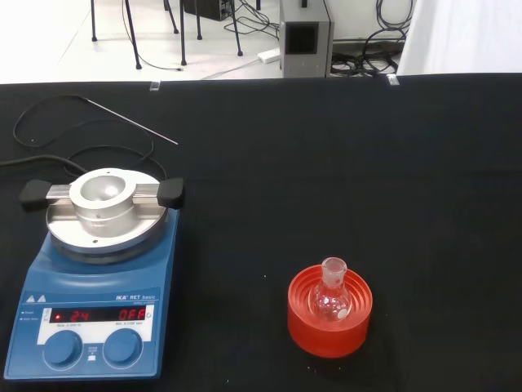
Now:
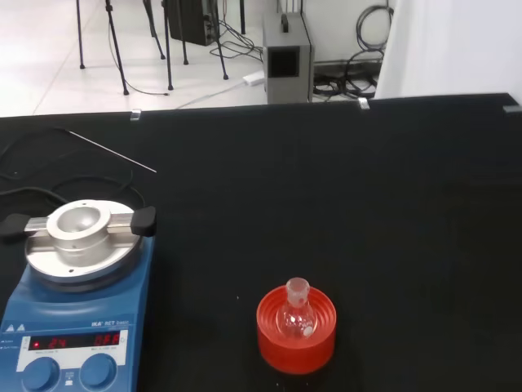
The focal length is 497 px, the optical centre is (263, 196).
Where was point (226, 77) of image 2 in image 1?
[240, 54]
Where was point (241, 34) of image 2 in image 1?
[257, 10]
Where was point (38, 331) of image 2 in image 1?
[60, 303]
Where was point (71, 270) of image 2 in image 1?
[95, 241]
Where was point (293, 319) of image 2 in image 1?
[326, 301]
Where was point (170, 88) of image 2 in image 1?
[184, 63]
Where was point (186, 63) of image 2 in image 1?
[200, 38]
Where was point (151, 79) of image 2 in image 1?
[164, 54]
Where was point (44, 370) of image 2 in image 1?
[66, 344]
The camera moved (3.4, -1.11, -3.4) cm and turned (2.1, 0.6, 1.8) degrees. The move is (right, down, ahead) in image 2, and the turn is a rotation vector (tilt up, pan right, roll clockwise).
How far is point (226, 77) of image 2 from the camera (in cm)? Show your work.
Match in image 1: (240, 54)
Lens distortion: small
Corrected for the turn = (240, 54) rotated by (-2.1, -0.6, -1.8) degrees = (231, 74)
Shift in x = 231 - 226 = 5 px, too small to triangulate
Estimated depth ≈ 280.4 cm
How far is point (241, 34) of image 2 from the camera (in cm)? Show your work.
Match in image 1: (257, 10)
Lens distortion: small
Corrected for the turn = (257, 10) rotated by (-2.1, -0.6, -1.8) degrees = (246, 31)
Shift in x = 246 - 241 = 5 px, too small to triangulate
Estimated depth ≈ 325.6 cm
